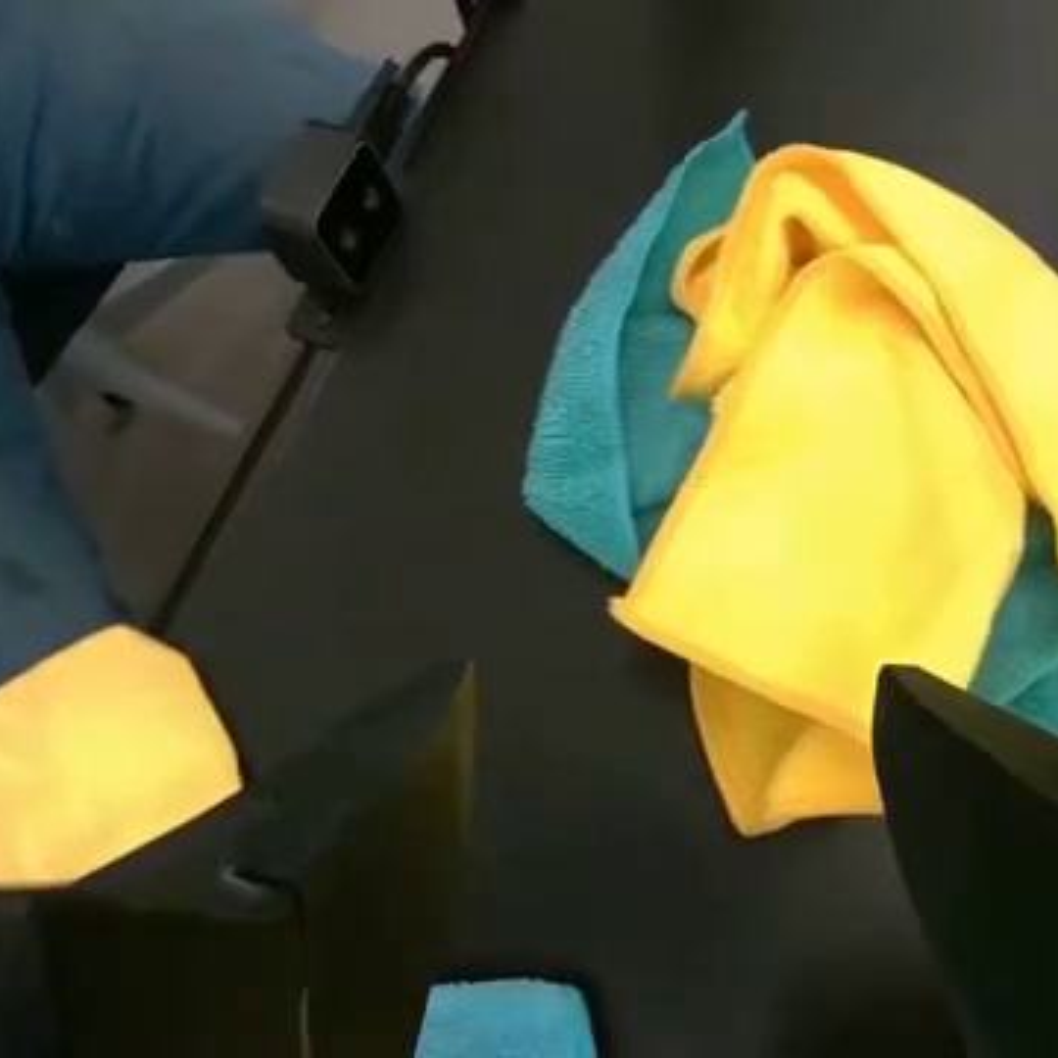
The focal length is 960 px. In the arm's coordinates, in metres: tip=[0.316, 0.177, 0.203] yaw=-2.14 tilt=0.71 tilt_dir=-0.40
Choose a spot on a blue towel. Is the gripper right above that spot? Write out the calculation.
Blue towel: at (504, 1018)
Spot straight below the gripper: (722, 807)
Gap right in the picture ≈ -0.065 m
Gap up in the picture ≈ -0.058 m
Picture right, in the arm's axes = (cos(yaw), sin(yaw)) = (cos(-2.14), sin(-2.14)) = (-0.539, -0.842)
Picture up, in the arm's axes = (-sin(yaw), cos(yaw)) = (0.842, -0.539)
Move = gap right × picture right + gap up × picture up = -0.065 × (-0.539, -0.842) + (-0.058) × (0.842, -0.539) = (-0.014, 0.086) m
New position = tip + move = (0.316, 0.177) + (-0.014, 0.086) = (0.302, 0.263) m
Distance to move = √((-0.014)² + 0.086²) = 0.087 m
Lined up (within 0.02 m)? 0.087 ≥ 0.02, so no
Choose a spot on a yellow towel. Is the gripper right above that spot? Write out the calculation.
Yellow towel: at (933, 392)
Spot straight below the gripper: (722, 807)
Gap right in the picture ≈ 0.066 m
Gap up in the picture ≈ 0.112 m
Picture right, in the arm's axes = (cos(yaw), sin(yaw)) = (cos(-2.14), sin(-2.14)) = (-0.539, -0.842)
Picture up, in the arm's axes = (-sin(yaw), cos(yaw)) = (0.842, -0.539)
Move = gap right × picture right + gap up × picture up = 0.066 × (-0.539, -0.842) + 0.112 × (0.842, -0.539) = (0.059, -0.116) m
New position = tip + move = (0.316, 0.177) + (0.059, -0.116) = (0.375, 0.061) m
Distance to move = √(0.059² + (-0.116)²) = 0.130 m
Lined up (within 0.02 m)? 0.130 ≥ 0.02, so no
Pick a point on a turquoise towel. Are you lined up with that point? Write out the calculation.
Turquoise towel: at (621, 436)
Spot straight below the gripper: (722, 807)
Gap right in the picture ≈ -0.029 m
Gap up in the picture ≈ 0.119 m
Picture right, in the arm's axes = (cos(yaw), sin(yaw)) = (cos(-2.14), sin(-2.14)) = (-0.539, -0.842)
Picture up, in the arm's axes = (-sin(yaw), cos(yaw)) = (0.842, -0.539)
Move = gap right × picture right + gap up × picture up = -0.029 × (-0.539, -0.842) + 0.119 × (0.842, -0.539) = (0.116, -0.040) m
New position = tip + move = (0.316, 0.177) + (0.116, -0.040) = (0.432, 0.137) m
Distance to move = √(0.116² + (-0.040)²) = 0.123 m
Lined up (within 0.02 m)? 0.123 ≥ 0.02, so no
